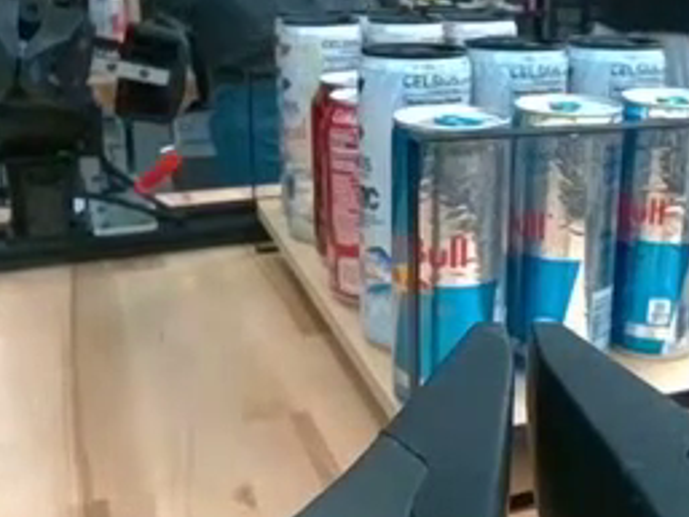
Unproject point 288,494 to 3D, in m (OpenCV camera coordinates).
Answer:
(-0.025, 0.110, 0.419)

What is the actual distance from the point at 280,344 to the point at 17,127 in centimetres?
28.9

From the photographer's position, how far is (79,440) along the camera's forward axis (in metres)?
0.47

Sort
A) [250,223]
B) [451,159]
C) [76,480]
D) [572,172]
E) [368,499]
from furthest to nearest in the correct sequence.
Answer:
[250,223] > [76,480] > [572,172] > [451,159] > [368,499]

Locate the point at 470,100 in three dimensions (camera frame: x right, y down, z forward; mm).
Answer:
(65, -80, 436)

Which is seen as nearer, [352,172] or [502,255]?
[502,255]

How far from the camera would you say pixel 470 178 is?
36.3 cm

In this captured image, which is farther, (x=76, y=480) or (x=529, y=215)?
(x=76, y=480)

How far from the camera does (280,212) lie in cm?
69.2

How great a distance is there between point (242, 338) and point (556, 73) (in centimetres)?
26.9

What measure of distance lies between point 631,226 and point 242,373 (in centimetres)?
24.6

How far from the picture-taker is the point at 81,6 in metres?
0.55

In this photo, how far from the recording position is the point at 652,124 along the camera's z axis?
1.274 feet

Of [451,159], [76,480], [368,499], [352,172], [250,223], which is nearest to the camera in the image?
[368,499]

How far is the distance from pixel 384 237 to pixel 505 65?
0.345 ft

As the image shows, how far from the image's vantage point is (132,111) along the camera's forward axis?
58.3cm

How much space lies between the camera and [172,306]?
63.1cm

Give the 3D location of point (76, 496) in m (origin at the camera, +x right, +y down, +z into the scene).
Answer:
(-0.122, 0.109, 0.424)

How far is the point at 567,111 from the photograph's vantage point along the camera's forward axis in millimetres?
383

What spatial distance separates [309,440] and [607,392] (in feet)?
1.28

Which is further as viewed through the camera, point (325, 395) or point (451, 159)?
point (325, 395)

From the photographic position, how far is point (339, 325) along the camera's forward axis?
496 millimetres

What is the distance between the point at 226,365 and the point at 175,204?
32.0 centimetres
